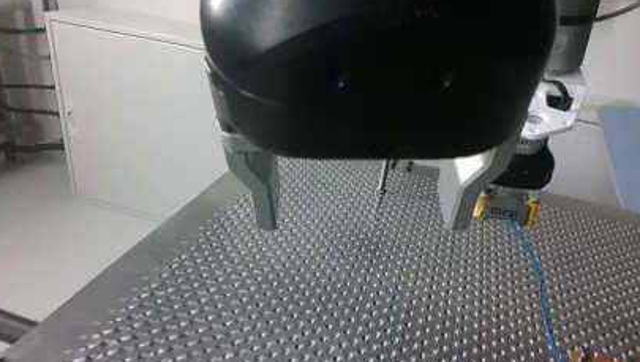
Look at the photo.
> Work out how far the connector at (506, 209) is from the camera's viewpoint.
1.7ft.
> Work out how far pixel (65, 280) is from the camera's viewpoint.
5.1ft.
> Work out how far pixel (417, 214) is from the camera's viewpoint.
2.5ft.
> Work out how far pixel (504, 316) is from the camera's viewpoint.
1.8ft.
